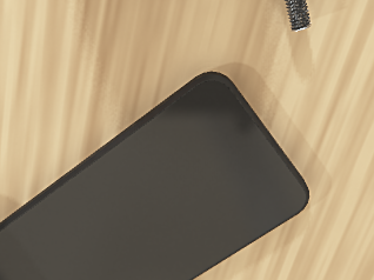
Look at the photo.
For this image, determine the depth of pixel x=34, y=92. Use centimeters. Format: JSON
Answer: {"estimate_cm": 21.4}
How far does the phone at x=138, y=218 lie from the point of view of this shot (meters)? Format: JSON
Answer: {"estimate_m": 0.225}
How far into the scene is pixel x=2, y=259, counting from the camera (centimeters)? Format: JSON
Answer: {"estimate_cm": 23.4}
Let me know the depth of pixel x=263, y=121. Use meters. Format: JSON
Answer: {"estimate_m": 0.217}
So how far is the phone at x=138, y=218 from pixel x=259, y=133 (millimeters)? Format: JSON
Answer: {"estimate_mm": 65}
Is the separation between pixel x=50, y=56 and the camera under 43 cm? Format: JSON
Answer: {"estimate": true}
